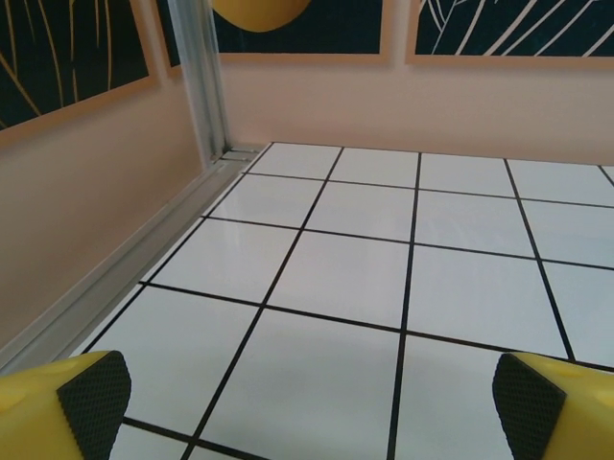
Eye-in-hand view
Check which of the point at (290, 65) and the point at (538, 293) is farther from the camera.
the point at (290, 65)

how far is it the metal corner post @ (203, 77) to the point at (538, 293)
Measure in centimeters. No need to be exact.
46 cm

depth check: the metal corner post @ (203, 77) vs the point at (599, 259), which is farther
the metal corner post @ (203, 77)

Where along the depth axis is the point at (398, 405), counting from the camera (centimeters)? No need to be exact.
21 cm

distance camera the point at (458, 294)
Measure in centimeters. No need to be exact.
28 cm

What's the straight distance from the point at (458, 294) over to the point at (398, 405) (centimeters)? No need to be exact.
10 cm

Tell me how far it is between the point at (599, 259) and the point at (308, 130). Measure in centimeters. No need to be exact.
36 cm

